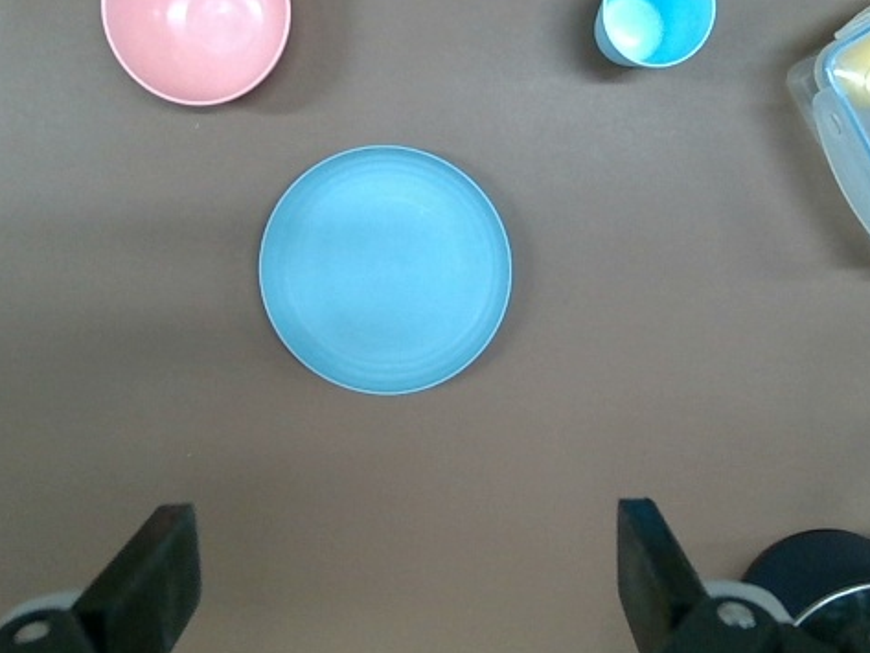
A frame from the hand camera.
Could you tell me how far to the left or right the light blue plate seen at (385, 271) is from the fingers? left by 43 mm
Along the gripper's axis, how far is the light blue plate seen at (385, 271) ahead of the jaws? roughly 421 mm
